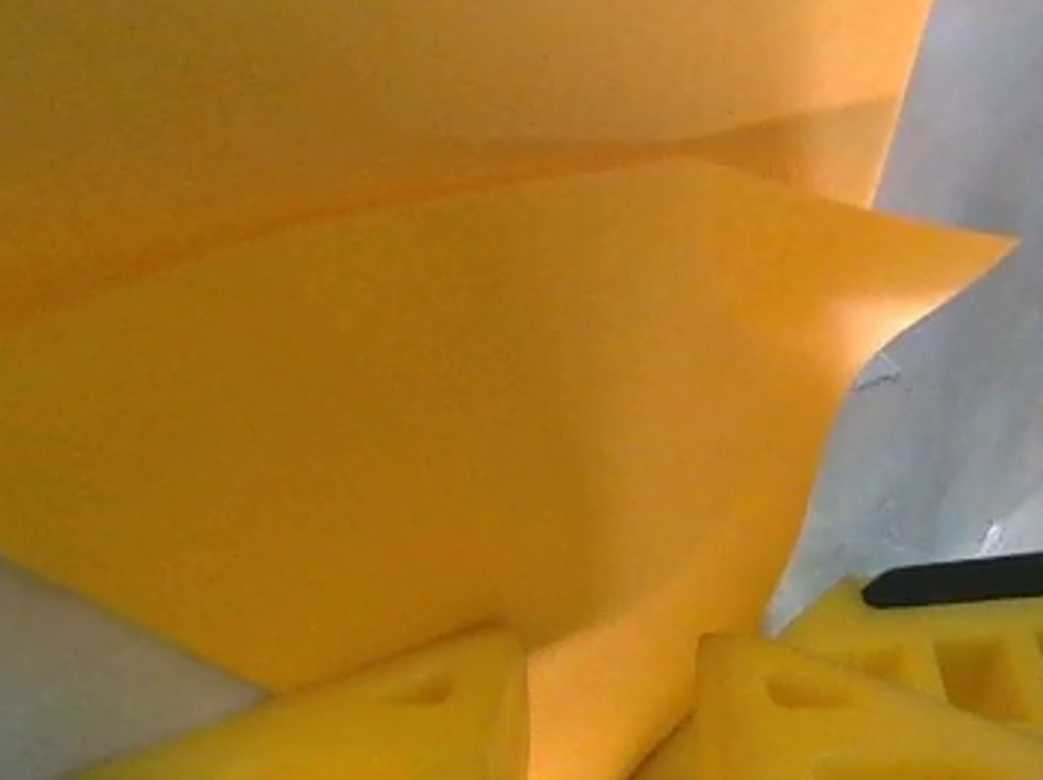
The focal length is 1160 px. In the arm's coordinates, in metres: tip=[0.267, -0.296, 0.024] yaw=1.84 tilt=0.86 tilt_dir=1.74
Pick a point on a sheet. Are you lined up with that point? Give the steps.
Sheet: pixel (357, 80)
Spot straight below the gripper: (552, 645)
Gap right in the image ≈ -0.011 m
Gap up in the image ≈ 0.054 m
Image right, in the arm's axes = (cos(yaw), sin(yaw)) = (cos(1.84), sin(1.84)) = (-0.266, 0.964)
Image up, in the arm's axes = (-sin(yaw), cos(yaw)) = (-0.964, -0.266)
Move = gap right * image right + gap up * image up = -0.011 * (-0.266, 0.964) + 0.054 * (-0.964, -0.266) = (-0.049, -0.025) m
New position = tip + move = (0.267, -0.296) + (-0.049, -0.025) = (0.218, -0.321) m
Distance to move = sqrt((-0.049)^2 + (-0.025)^2) = 0.055 m
Lined up (within 0.02 m)? 0.055 >= 0.02, so no
